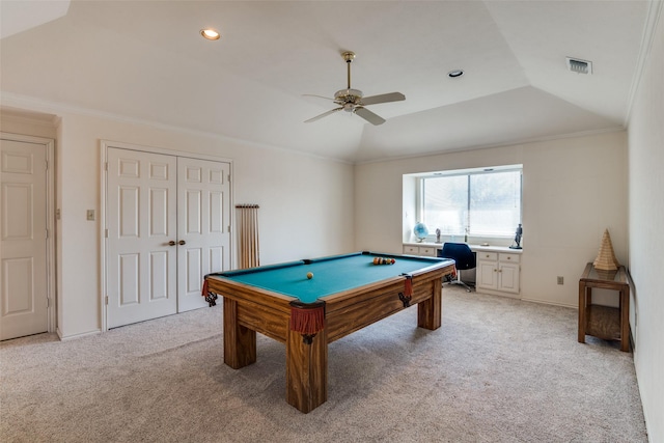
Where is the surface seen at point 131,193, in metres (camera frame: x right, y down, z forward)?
(-2.39, -0.33, 3.80)

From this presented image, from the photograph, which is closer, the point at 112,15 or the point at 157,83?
the point at 112,15

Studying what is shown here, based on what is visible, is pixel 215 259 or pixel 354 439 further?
pixel 215 259

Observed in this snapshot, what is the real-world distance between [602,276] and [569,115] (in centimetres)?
208

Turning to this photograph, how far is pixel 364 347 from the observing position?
316 cm

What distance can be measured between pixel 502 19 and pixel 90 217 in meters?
4.31

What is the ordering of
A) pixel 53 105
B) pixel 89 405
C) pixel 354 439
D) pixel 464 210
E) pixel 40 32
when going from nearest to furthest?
1. pixel 354 439
2. pixel 89 405
3. pixel 40 32
4. pixel 53 105
5. pixel 464 210

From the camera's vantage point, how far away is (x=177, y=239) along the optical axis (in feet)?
13.8

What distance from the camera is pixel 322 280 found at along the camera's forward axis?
2779 mm

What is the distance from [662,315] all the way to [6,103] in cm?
519

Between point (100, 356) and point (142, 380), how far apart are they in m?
0.78

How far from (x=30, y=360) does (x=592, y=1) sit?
5040 mm

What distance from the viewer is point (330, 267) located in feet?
11.4

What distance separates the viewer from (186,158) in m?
4.26

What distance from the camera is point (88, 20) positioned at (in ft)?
8.68

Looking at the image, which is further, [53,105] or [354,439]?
[53,105]

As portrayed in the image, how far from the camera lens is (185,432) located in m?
1.92

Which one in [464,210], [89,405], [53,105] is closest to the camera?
[89,405]

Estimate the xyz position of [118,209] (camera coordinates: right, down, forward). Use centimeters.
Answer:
(-247, -14, 370)

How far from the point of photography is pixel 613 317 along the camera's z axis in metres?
3.54

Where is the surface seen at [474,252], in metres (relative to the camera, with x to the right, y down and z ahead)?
(2.41, 0.53, 5.38)

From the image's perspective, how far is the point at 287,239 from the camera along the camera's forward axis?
560cm

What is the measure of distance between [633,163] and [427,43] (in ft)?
8.24
